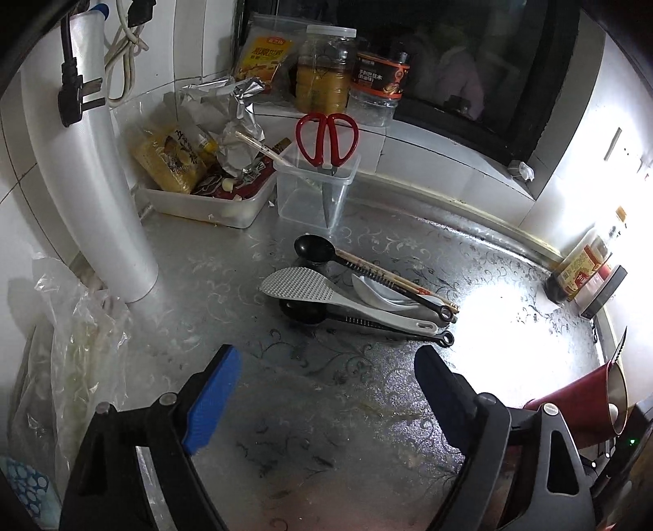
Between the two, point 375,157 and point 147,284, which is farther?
point 375,157

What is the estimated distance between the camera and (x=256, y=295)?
10.48 inches

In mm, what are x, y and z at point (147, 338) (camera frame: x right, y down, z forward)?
(-189, 61, 212)

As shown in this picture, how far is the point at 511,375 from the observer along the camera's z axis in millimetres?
244

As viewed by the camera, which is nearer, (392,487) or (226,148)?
(392,487)

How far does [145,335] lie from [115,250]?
9.6 centimetres

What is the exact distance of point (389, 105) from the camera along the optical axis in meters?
0.291

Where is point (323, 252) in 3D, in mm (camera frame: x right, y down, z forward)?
(-2, -32, 291)

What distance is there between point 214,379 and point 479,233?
0.453m

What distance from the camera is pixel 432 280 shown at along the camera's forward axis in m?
0.319

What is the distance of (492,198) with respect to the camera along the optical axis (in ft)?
1.120

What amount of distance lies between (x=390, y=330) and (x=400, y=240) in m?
0.156

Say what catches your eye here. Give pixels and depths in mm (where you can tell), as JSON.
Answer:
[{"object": "black spoon", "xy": [314, 247], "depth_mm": 293}, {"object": "clear plastic box", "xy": [314, 196]}, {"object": "grey rice paddle", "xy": [310, 288], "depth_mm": 255}, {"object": "countertop", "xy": [212, 294], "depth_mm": 257}, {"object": "white soup spoon", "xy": [378, 292]}]

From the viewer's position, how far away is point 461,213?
36.6 centimetres

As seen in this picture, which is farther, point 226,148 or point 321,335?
point 226,148

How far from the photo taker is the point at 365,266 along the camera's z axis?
1.002 ft

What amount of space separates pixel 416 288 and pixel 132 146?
0.430 metres

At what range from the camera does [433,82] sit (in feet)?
1.046
